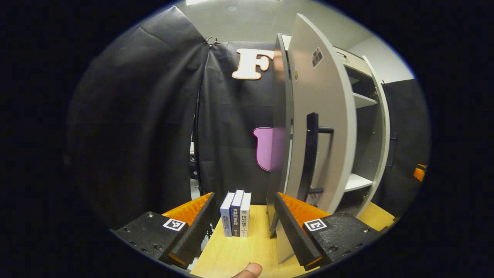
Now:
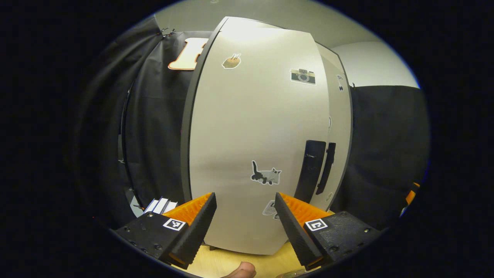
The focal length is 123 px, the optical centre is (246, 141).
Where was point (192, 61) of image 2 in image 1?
[252, 71]
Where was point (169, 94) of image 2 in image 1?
[237, 100]
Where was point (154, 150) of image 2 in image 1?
[226, 149]
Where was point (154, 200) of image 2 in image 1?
[229, 193]
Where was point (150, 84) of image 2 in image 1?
[216, 92]
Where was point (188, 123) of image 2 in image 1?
[291, 123]
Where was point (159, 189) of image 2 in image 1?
[226, 185]
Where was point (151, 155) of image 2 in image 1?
[223, 154]
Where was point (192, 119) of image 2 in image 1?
[294, 120]
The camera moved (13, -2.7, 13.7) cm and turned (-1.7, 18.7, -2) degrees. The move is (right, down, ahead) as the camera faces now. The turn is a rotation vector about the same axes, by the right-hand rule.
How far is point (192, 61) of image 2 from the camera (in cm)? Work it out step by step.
In image 1: (252, 71)
Lens distortion: too large to triangulate
Depth: about 47.0 cm
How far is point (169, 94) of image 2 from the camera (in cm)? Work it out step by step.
In image 1: (237, 100)
Lens distortion: too large to triangulate
Depth: about 48.5 cm
